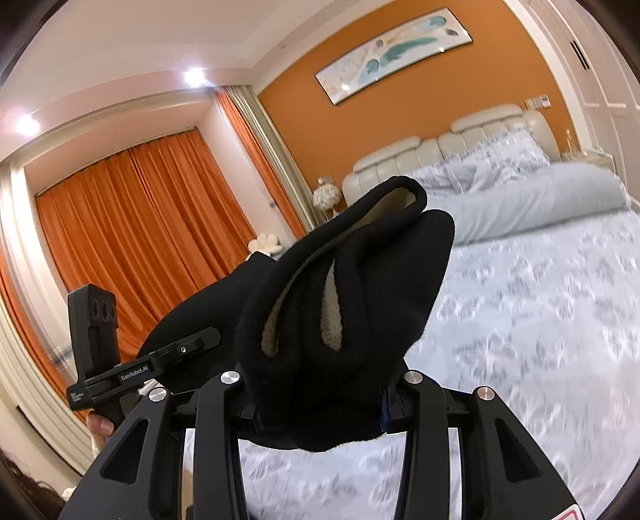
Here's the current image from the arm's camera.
So how far away from us is point (437, 333) in this picture (centimetres)? Tell me briefly.
Answer: Along the camera's viewing axis, point (437, 333) is 56 cm out.
In this picture, how far from the camera is point (424, 351) (centimetres)? Tell me briefly.
Answer: Looking through the camera, point (424, 351) is about 53 cm away.
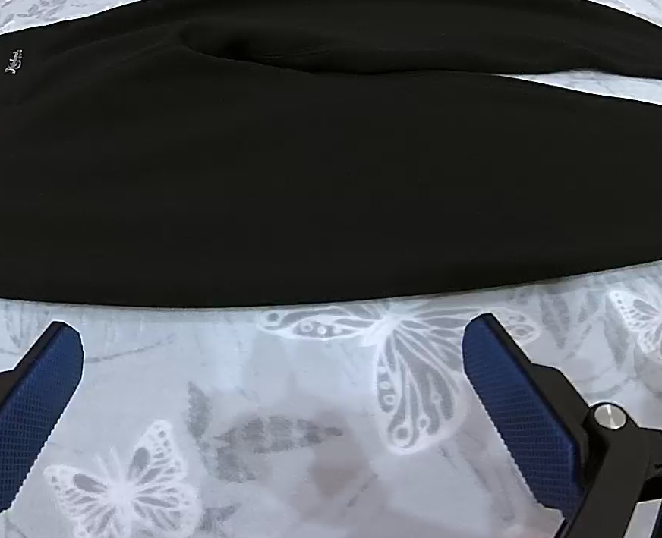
So how far away from us is point (553, 32) in this picture (centimetres)? Tell me briefly.
Answer: Along the camera's viewing axis, point (553, 32) is 38 cm out.
In this picture, how far from the camera is point (292, 63) (centimetres)? Tell me briefly.
Answer: Looking through the camera, point (292, 63) is about 32 cm away.
